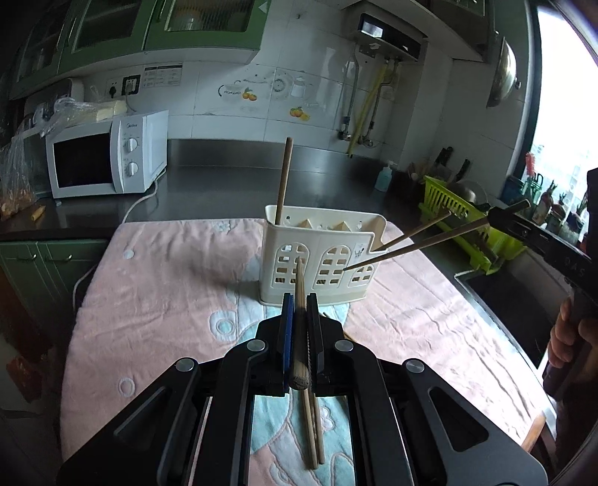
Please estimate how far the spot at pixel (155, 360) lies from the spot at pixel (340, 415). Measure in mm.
About 240 millimeters.
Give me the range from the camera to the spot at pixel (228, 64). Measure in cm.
About 71.2 centimeters.
